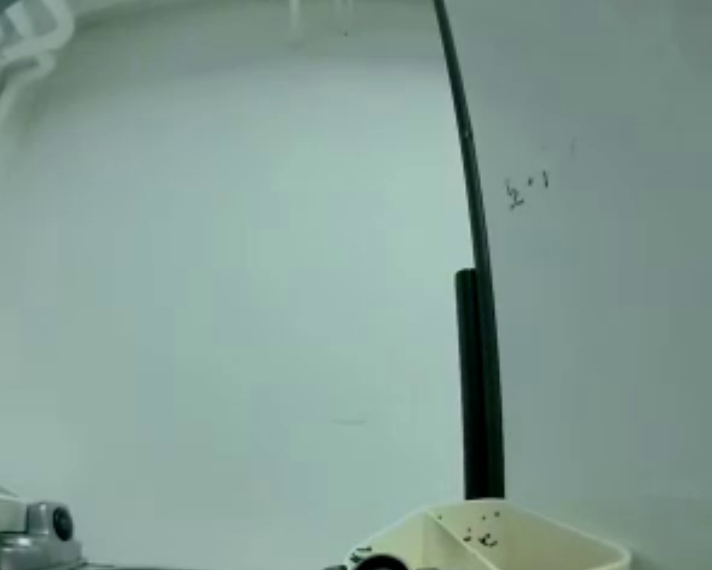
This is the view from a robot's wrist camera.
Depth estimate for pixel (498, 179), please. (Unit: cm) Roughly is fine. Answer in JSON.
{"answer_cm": 25}
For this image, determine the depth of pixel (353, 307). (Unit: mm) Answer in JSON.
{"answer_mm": 1464}
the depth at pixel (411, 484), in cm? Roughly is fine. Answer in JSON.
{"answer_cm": 122}
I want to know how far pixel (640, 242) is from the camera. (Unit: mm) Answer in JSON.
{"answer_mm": 127}
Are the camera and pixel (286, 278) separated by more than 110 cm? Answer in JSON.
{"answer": true}
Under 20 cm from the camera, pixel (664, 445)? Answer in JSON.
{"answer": true}
